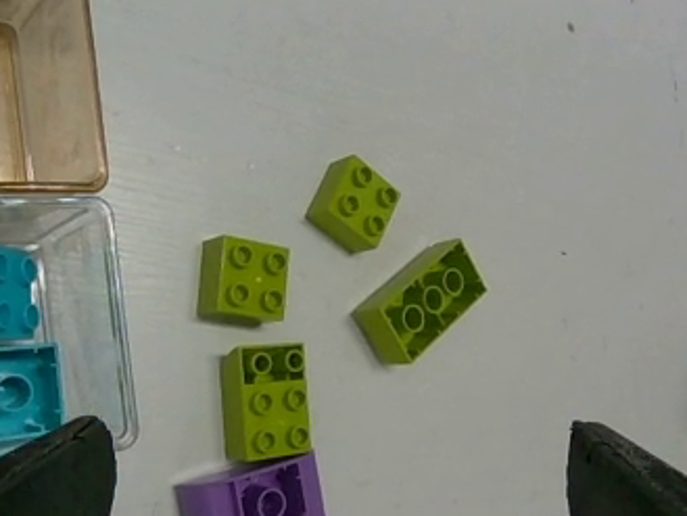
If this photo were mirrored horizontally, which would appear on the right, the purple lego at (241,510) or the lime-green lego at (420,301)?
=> The purple lego.
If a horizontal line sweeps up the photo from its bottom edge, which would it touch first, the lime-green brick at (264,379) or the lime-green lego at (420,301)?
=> The lime-green brick.
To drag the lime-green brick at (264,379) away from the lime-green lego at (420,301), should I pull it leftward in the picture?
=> Yes.
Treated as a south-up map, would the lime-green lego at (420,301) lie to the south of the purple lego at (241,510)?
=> Yes.
